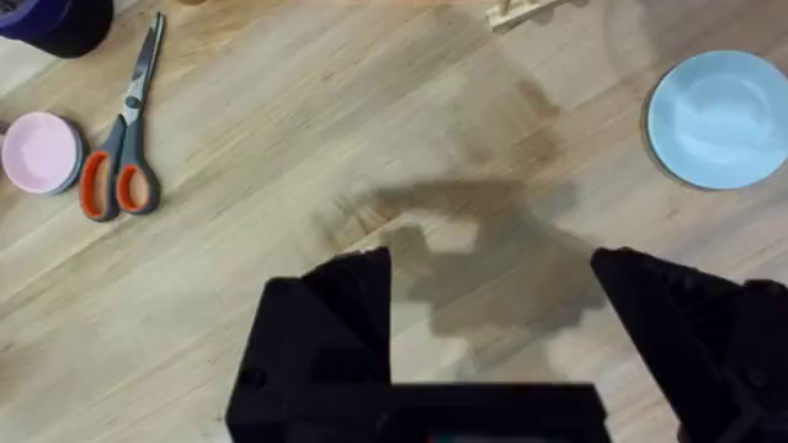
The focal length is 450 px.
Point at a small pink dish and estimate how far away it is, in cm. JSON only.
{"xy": [40, 150], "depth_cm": 44.2}
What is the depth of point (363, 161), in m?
0.41
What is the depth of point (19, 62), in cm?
46.0
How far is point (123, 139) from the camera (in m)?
0.43
